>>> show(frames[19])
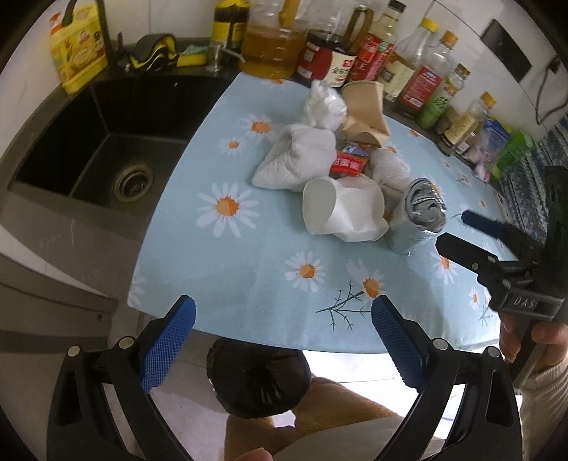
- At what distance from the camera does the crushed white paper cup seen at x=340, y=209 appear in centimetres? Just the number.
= 18.0
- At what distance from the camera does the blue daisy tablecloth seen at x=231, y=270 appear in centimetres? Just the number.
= 19.5
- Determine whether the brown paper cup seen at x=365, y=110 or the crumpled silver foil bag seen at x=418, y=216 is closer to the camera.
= crumpled silver foil bag
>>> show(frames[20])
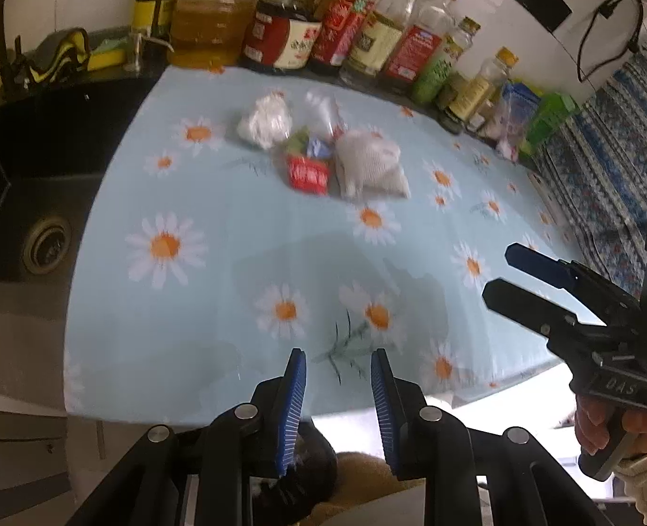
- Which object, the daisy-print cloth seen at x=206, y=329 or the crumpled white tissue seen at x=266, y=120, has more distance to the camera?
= crumpled white tissue
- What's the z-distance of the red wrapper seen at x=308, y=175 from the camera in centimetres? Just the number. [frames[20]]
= 25.7
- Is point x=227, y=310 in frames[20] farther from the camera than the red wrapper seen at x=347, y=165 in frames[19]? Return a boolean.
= False
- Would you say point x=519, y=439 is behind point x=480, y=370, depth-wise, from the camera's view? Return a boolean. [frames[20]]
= False
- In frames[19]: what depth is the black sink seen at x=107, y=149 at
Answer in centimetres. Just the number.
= 40.8
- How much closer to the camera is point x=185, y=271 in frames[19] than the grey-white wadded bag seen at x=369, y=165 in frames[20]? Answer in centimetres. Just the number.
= 6.8
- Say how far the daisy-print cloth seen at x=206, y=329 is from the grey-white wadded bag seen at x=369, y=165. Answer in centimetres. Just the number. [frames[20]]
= 19.1
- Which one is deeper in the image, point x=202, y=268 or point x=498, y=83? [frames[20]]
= point x=498, y=83
